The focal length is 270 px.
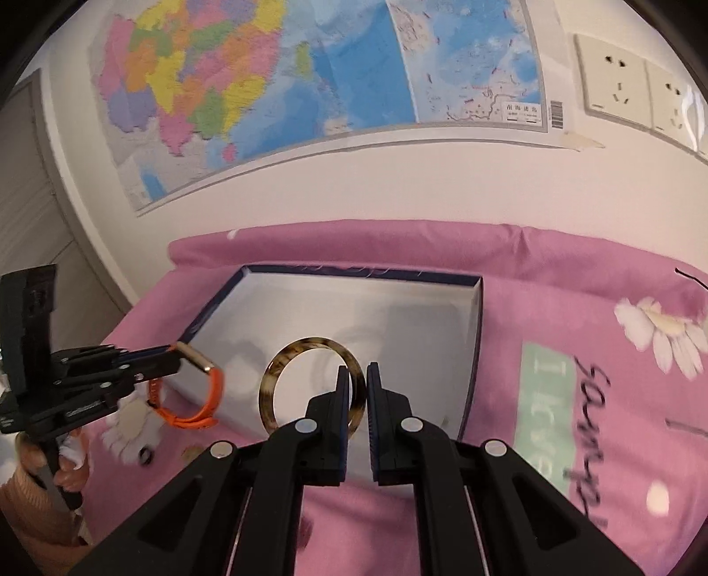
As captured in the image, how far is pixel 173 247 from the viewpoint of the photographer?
52.7 centimetres

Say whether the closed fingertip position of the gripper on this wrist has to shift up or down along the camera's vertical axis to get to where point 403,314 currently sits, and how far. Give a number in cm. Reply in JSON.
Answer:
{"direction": "up", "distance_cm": 2.9}

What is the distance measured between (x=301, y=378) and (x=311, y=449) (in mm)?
165

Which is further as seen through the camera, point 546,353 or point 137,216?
point 137,216

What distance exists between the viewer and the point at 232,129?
29.6cm

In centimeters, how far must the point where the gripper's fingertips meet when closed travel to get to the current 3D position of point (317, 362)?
11.4

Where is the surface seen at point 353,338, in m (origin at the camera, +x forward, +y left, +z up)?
(0.246, 0.002, -0.029)

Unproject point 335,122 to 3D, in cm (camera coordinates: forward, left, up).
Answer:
(25.3, 2.2, 20.5)

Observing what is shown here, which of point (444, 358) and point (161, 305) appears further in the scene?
point (161, 305)

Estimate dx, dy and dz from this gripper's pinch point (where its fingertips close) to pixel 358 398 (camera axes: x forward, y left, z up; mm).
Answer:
(-6, 0, -7)

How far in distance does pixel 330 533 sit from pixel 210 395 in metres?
0.123

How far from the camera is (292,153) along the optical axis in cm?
30.1

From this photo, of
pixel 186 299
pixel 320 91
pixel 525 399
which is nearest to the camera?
pixel 525 399

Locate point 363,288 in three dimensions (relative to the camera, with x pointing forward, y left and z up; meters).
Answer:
(0.282, -0.008, 0.019)

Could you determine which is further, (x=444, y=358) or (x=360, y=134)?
(x=360, y=134)

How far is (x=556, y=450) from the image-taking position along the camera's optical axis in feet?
0.414

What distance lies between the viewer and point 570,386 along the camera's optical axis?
5.87 inches

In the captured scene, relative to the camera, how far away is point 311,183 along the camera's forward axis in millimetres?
324

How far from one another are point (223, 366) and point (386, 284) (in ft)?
0.623

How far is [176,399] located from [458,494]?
0.299m

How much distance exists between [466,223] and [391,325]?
5.67 inches

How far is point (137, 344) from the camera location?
332mm

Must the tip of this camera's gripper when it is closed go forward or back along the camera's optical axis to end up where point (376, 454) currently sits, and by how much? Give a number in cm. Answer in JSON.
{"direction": "back", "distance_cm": 6.2}

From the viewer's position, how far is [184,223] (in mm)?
495

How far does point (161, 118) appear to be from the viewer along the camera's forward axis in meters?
0.309

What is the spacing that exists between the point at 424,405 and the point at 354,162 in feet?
0.863

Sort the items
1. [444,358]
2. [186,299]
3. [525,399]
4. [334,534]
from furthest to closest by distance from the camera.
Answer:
[186,299] > [444,358] > [525,399] > [334,534]
